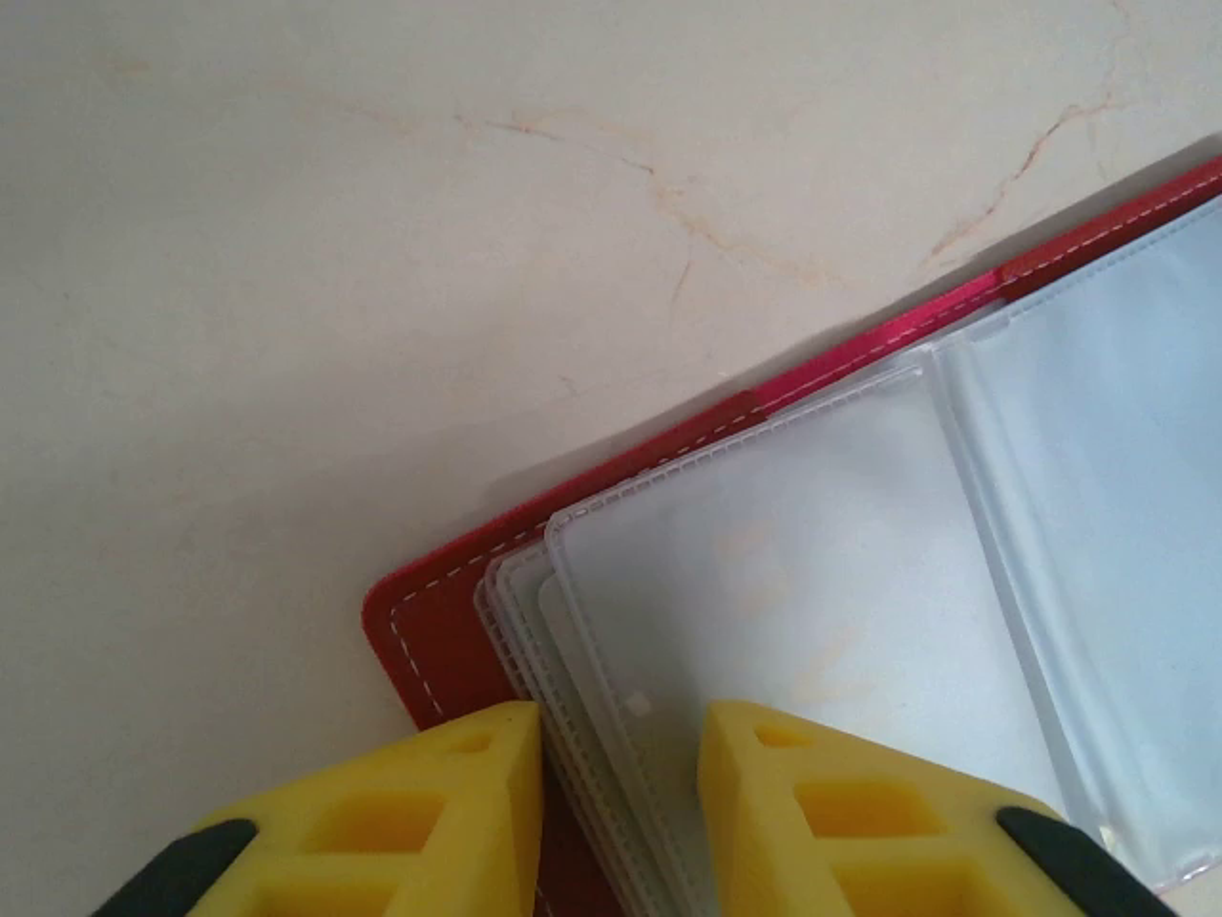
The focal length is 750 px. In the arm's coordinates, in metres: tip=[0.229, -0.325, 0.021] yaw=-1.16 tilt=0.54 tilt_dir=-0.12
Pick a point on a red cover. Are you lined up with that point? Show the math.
Red cover: at (426, 635)
Going straight down, the gripper lands at: (616, 727)
Gap right in the picture ≈ -0.024 m
Gap up in the picture ≈ 0.014 m
Picture right, in the arm's axes = (cos(yaw), sin(yaw)) = (cos(-1.16), sin(-1.16)) = (0.399, -0.917)
Picture up, in the arm's axes = (-sin(yaw), cos(yaw)) = (0.917, 0.399)
Move = gap right * picture right + gap up * picture up = -0.024 * (0.399, -0.917) + 0.014 * (0.917, 0.399) = (0.003, 0.028) m
New position = tip + move = (0.229, -0.325) + (0.003, 0.028) = (0.232, -0.297) m
Distance to move = sqrt(0.003^2 + 0.028^2) = 0.028 m
Lined up (within 0.02 m)? 0.028 >= 0.02, so no
